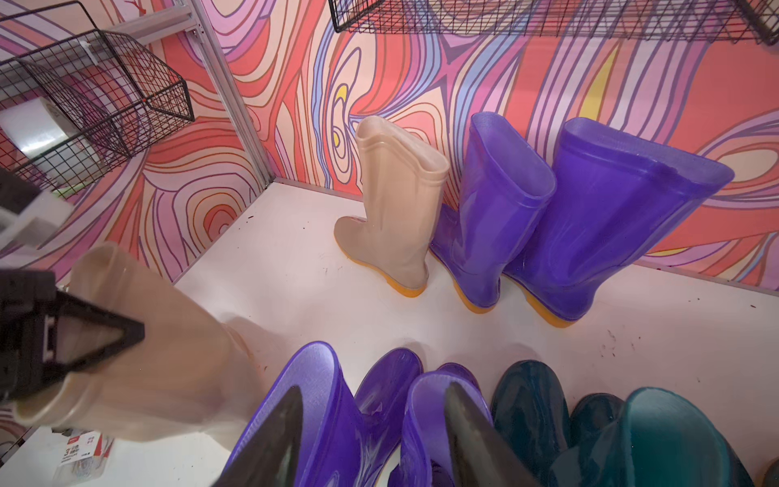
| the beige boot at 385,242 left/right of gripper | right |
| the purple boot at 480,237 distance (gripper tips) (cm) | 31 |
| fingertip advance needed to reach the beige boot at 385,242 (cm) | 34 |
